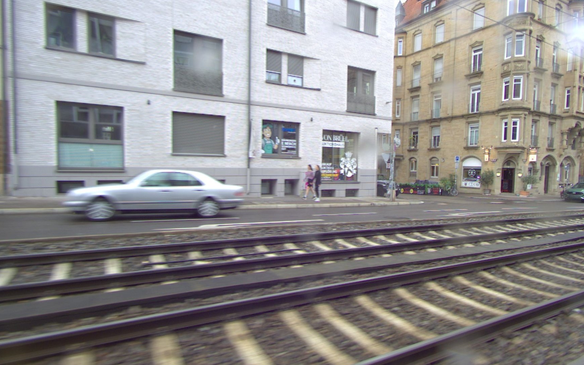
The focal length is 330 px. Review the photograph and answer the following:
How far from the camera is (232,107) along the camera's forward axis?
52.0 feet

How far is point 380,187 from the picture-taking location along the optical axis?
25681mm

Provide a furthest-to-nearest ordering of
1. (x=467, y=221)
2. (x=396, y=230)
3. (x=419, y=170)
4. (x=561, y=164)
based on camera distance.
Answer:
(x=419, y=170)
(x=561, y=164)
(x=467, y=221)
(x=396, y=230)

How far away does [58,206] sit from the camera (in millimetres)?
10669

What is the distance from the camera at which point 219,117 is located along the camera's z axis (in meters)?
15.8

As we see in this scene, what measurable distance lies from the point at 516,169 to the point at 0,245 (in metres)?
34.1

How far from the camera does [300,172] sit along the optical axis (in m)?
17.5

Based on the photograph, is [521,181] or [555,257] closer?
[555,257]

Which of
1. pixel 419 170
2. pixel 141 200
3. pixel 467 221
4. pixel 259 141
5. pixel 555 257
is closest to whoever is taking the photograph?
pixel 555 257

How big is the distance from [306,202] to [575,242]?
379 inches

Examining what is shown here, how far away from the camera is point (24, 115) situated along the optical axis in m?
12.2

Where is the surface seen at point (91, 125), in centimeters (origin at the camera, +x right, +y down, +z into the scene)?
(-788, -215, 1335)

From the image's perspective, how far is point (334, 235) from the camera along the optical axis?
306 inches

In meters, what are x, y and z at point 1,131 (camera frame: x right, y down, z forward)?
(-10.16, -1.71, 11.98)

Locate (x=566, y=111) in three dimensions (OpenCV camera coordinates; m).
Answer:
(26.30, -6.57, 30.93)

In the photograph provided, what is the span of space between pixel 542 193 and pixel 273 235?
32.1m

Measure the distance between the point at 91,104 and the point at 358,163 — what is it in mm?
13584

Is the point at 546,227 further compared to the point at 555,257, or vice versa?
the point at 546,227

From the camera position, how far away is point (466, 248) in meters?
6.53

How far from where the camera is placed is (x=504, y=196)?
88.4ft

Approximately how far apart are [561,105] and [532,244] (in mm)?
33014

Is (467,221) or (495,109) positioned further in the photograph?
(495,109)

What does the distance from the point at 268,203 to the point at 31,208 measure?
25.8ft
